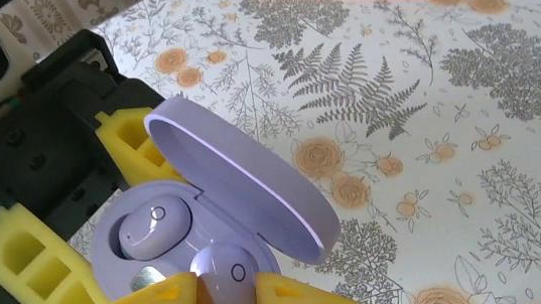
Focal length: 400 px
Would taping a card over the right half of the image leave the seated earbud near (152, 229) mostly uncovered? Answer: yes
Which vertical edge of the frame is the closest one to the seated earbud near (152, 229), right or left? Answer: left
